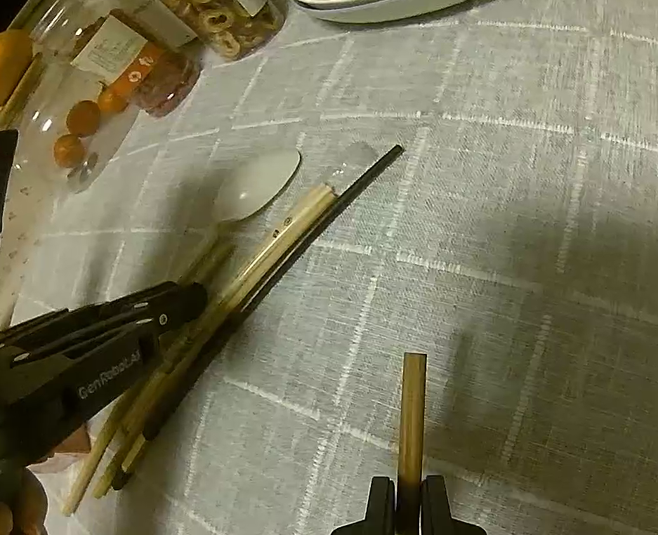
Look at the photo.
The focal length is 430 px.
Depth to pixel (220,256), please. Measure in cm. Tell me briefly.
Depth: 23.1 centimeters.
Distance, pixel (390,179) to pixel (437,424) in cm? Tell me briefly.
Looks like 10.8 centimeters.
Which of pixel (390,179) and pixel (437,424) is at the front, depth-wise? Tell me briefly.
Pixel (437,424), it seems.
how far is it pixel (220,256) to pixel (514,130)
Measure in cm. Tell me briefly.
Around 15.8 centimeters, point to point.
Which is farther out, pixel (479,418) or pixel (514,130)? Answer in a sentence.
Pixel (514,130) lies farther out.
